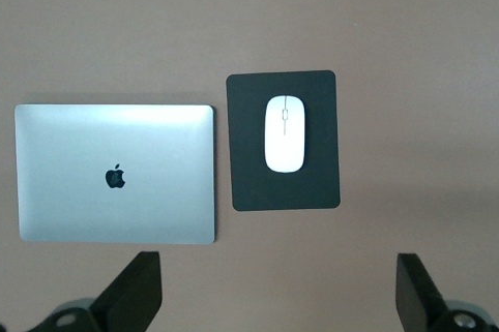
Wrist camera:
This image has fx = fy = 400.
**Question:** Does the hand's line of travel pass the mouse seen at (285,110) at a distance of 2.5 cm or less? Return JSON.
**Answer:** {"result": false}

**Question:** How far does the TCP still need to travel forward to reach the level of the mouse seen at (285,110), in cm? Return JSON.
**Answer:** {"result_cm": 42.8}

